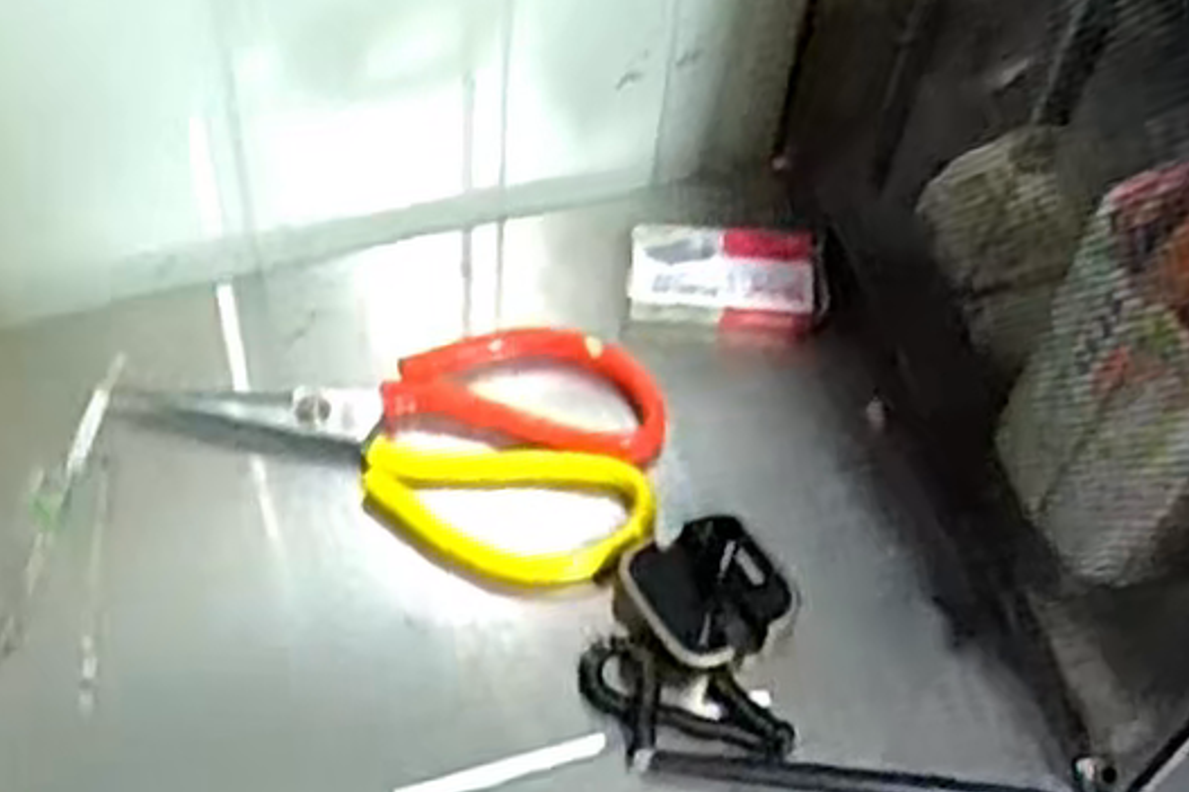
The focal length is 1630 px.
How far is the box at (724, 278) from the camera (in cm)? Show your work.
Edges: (628, 270), (823, 285)
Real span across the view ≈ 7.3 cm
Span in pixels = √((823 − 628)² + (285 − 270)²) = 196 px
Depth = focal length × real span / span in pixels = 1630 × 7.3 / 196 = 60.7 cm
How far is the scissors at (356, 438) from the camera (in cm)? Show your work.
Edges: (122, 413), (619, 345)
Real span across the view ≈ 17.6 cm
Span in pixels = √((619 − 122)² + (413 − 345)²) = 502 px
Depth = focal length × real span / span in pixels = 1630 × 17.6 / 502 = 57.1 cm
